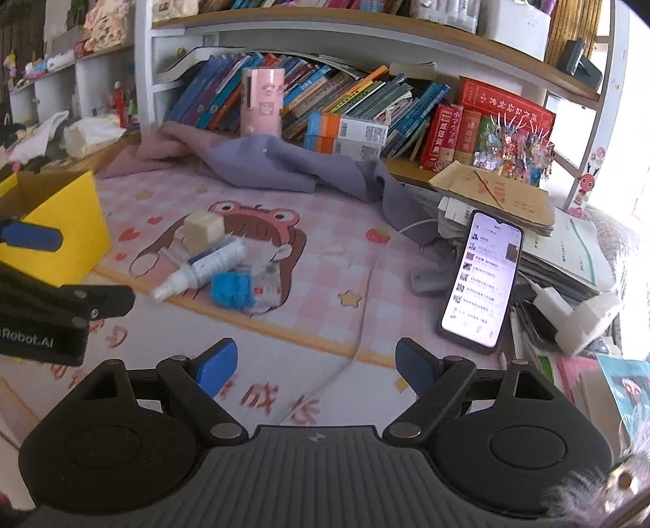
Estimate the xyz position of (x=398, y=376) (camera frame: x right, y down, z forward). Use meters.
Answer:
(0.075, 0.095, 0.253)

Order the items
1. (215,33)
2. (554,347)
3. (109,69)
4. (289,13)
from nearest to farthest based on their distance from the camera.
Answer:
(554,347) → (289,13) → (215,33) → (109,69)

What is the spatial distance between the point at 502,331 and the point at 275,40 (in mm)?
787

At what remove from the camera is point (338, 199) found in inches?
19.24

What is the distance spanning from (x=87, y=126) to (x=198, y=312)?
0.502m

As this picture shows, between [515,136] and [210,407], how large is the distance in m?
0.579

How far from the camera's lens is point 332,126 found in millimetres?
498

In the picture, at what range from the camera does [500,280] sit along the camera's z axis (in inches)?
11.42

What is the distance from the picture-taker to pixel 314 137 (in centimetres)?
52.2

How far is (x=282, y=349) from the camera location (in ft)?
0.874

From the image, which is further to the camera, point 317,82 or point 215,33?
point 215,33

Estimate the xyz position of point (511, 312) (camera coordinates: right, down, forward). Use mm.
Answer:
(219, 46, 284)

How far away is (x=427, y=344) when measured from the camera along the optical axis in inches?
11.12

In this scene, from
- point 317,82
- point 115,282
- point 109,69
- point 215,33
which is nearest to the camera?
point 115,282

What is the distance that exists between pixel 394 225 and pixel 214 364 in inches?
15.12

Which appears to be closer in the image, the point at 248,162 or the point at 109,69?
the point at 248,162

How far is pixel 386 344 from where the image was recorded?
28.0 centimetres

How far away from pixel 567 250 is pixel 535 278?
0.261ft

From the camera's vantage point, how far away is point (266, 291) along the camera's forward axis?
12.61 inches

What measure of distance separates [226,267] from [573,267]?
1.385 feet

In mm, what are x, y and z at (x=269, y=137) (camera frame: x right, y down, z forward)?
(-77, -231, 486)

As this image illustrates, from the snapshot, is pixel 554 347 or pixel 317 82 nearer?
pixel 554 347

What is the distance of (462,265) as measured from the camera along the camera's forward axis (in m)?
0.306
